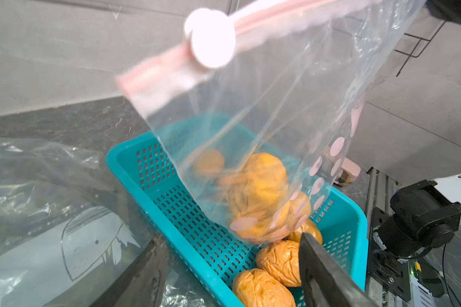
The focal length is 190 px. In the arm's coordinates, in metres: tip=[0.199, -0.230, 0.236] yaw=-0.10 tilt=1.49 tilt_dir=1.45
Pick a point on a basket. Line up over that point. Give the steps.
Basket: pixel (213, 253)
Going straight down, the gripper lands: below the picture
Offset right in the picture ≈ 0.020 m
Offset up in the picture ≈ 0.118 m
Picture right, in the arm's axes = (cos(yaw), sin(yaw)) = (cos(-0.10), sin(-0.10)) = (0.995, -0.100)
Picture up, in the arm's axes = (-sin(yaw), cos(yaw)) = (0.100, 0.995)
Move = offset right × picture right + offset up × picture up = 0.020 × (0.995, -0.100) + 0.118 × (0.100, 0.995) = (0.032, 0.115) m
New position = tip + move = (0.199, -0.230) + (0.032, 0.115) = (0.231, -0.115) m
Distance to move = √(0.032² + 0.115²) = 0.119 m
Lined up before moving (within 0.02 m)? 0.119 ≥ 0.02, so no
